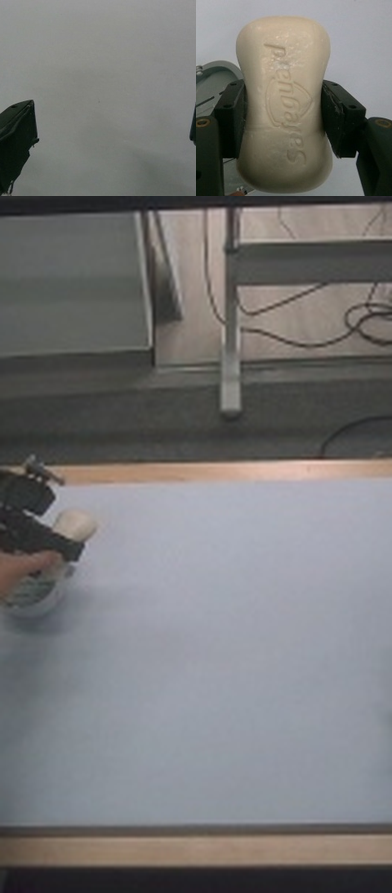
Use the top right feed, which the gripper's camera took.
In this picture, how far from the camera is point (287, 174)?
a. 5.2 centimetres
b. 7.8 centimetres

b

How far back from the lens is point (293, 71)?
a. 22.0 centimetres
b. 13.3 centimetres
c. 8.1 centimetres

c

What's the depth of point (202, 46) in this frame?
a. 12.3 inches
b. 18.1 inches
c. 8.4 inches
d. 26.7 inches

c

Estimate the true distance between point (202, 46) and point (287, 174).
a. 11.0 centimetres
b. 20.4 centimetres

b

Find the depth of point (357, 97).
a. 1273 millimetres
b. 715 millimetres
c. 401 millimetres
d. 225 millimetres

d

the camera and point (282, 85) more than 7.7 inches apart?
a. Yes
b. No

b

